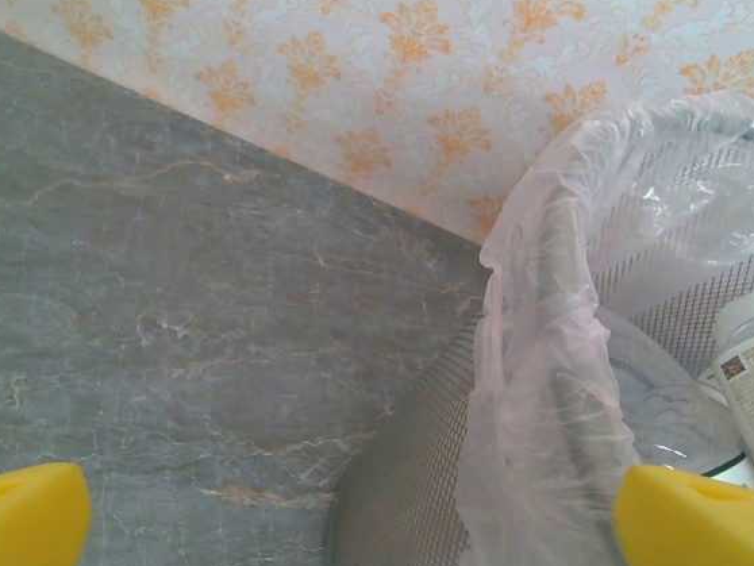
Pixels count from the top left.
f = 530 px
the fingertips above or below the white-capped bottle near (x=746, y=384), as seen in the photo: Below.
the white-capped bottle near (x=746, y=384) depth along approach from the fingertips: 109 millimeters.
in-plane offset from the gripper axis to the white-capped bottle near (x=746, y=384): Right by 160 millimeters and down by 53 millimeters.
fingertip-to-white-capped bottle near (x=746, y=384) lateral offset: Right by 160 millimeters.
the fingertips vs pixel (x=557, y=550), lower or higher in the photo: Higher.
